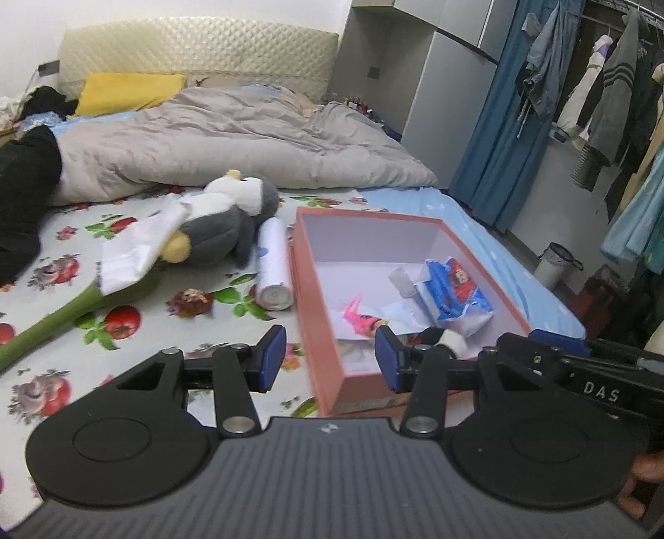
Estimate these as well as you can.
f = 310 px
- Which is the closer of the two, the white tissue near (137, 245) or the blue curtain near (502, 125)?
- From the camera's viewpoint, the closer of the white tissue near (137, 245) and the blue curtain near (502, 125) is the white tissue.
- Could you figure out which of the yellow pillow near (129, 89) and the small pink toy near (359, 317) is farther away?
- Given the yellow pillow near (129, 89) and the small pink toy near (359, 317), the farther one from the lens is the yellow pillow.
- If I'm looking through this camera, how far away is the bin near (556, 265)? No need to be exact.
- The distance between the lens and the bin near (556, 265) is 168 centimetres.
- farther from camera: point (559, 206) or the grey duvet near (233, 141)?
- As for point (559, 206) and the grey duvet near (233, 141), the farther away is point (559, 206).
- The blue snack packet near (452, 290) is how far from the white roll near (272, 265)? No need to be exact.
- Between the white roll near (272, 265) and the blue snack packet near (452, 290), the distance is 30 centimetres.
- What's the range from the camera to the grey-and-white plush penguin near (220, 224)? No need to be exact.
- In this image, the depth of the grey-and-white plush penguin near (220, 224) is roughly 47 centimetres.
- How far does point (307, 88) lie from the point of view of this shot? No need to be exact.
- Along the camera's viewing axis, point (307, 88) is 183 centimetres out.
